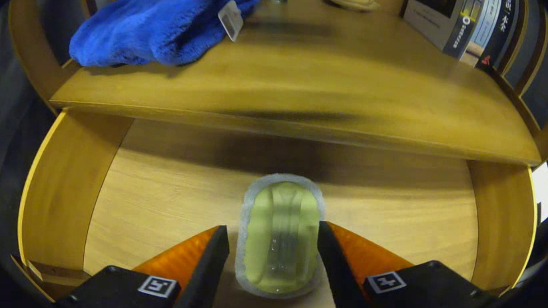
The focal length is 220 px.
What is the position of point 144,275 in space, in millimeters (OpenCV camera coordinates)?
(-54, 60, 66)

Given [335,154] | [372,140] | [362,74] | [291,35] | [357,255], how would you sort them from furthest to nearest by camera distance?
[335,154], [291,35], [362,74], [372,140], [357,255]

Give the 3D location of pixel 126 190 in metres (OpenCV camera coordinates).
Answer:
(-0.159, 0.048, 0.195)

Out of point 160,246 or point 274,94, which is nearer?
point 274,94

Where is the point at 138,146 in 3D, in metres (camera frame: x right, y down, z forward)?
(-0.162, -0.009, 0.225)

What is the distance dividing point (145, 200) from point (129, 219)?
0.100ft

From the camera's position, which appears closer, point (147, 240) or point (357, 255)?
point (357, 255)

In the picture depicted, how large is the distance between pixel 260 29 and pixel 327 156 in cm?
17.9

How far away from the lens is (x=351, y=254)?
0.324 feet

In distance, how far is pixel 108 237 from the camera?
0.534 ft

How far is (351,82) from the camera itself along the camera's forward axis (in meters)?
0.15

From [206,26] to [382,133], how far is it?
0.17 metres

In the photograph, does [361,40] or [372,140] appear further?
[361,40]

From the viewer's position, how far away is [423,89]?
5.92 inches

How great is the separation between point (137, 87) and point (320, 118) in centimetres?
14.8

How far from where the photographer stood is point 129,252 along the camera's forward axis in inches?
6.25

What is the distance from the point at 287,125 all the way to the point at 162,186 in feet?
0.51

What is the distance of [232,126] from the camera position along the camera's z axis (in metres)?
0.14

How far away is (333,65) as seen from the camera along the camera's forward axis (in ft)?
0.53

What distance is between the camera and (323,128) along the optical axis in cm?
12.6

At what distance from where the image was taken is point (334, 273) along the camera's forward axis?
0.10 meters

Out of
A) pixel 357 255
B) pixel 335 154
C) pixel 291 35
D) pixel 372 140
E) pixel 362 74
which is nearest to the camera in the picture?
pixel 357 255

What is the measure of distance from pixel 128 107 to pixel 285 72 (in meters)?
0.13
